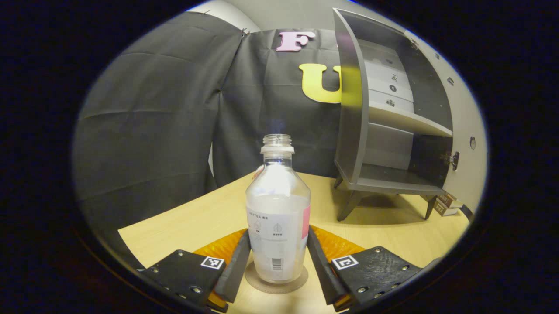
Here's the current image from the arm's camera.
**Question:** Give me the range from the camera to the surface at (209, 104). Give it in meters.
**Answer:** 0.748 m

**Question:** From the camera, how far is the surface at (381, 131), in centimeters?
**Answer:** 44.3 cm

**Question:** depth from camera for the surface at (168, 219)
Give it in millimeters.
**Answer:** 238 mm

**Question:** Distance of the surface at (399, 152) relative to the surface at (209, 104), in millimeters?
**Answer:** 1086 mm

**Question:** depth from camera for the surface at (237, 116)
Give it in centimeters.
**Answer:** 81.9 cm

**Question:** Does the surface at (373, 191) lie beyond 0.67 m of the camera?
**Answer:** No

